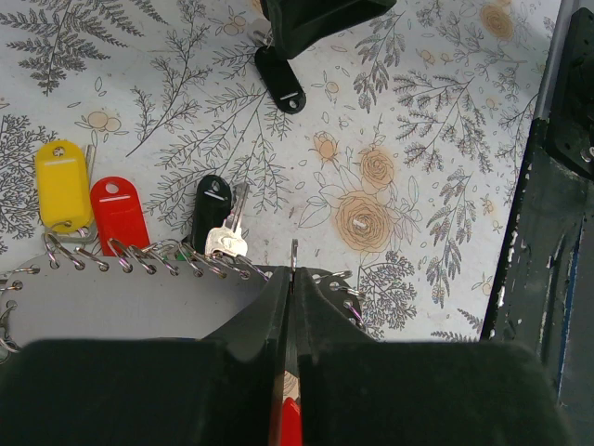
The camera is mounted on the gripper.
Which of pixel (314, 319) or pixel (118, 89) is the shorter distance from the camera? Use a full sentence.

The nearer to the camera, of pixel (314, 319) and pixel (118, 89), is pixel (314, 319).

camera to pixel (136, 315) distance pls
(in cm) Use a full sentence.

From the lens, pixel (136, 315) is about 14.4 cm away.

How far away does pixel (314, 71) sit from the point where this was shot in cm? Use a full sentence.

The range from the camera to pixel (314, 71) is 24.8 cm.

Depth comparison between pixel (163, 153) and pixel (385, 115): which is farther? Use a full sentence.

Of pixel (163, 153) and pixel (385, 115), the one farther from the camera is pixel (385, 115).

